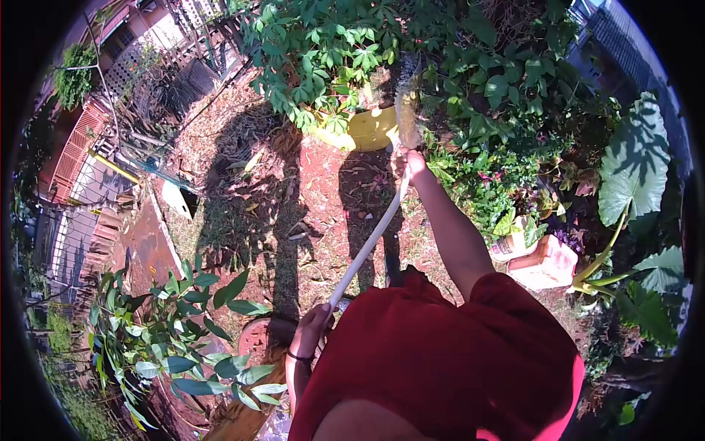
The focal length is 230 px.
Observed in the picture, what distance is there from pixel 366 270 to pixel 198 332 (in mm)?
1123

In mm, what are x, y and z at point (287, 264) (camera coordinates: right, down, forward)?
(-487, 266, 1546)

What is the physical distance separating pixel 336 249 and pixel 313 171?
62.6 cm

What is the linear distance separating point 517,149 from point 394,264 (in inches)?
41.66

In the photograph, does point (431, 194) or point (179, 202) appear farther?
point (179, 202)

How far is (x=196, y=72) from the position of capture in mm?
1402

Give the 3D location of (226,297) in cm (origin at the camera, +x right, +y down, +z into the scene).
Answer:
(-49.9, 27.3, 74.0)

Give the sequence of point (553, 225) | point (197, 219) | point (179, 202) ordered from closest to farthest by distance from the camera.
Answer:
1. point (553, 225)
2. point (179, 202)
3. point (197, 219)

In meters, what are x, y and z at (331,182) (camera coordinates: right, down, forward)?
(-0.183, -0.323, 1.645)

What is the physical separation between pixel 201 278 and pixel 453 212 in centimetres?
78.8

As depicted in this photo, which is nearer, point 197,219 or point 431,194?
point 431,194

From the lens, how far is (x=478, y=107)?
3.425ft

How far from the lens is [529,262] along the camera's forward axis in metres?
1.24

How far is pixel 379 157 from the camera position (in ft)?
5.51

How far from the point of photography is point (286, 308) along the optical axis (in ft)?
4.95

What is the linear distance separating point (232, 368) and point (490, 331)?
30.94 inches

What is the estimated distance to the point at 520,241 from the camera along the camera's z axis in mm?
1185

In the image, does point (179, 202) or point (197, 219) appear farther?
point (197, 219)

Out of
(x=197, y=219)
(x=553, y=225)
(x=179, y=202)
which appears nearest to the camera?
(x=553, y=225)

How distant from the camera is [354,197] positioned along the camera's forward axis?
1.62 metres

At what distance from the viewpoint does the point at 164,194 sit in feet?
4.65

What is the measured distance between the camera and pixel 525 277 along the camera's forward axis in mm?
1361

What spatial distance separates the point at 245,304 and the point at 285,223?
3.031 ft
